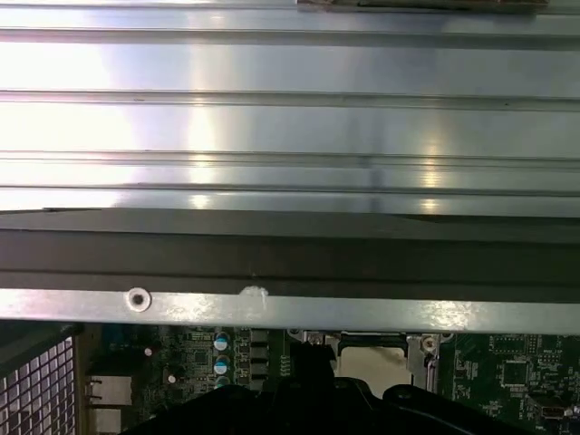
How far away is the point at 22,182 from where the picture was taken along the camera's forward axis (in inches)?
9.20

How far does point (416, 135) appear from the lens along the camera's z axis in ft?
0.788

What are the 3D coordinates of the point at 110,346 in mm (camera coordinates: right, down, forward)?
(-110, 77, 218)

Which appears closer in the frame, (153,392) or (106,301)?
(106,301)

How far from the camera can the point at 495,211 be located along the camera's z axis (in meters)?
0.244

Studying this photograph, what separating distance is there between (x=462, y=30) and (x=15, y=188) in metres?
0.313

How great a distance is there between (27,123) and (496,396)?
1.156ft

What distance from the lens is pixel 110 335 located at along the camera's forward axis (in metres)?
0.217

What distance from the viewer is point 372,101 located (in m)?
0.239

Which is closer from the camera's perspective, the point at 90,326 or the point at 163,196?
the point at 90,326

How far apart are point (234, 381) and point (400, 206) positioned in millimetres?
158

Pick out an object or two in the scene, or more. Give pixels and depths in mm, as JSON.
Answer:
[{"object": "case wall", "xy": [273, 255], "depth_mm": 70}, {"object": "cpu", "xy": [372, 363], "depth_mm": 218}]

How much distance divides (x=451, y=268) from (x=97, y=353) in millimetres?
213

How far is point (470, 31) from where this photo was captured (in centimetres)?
23.4

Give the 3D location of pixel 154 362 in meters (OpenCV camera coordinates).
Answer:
(-0.087, 0.090, 0.228)

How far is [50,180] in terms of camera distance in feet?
0.775

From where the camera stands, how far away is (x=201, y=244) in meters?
0.070

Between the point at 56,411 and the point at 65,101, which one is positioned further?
the point at 65,101
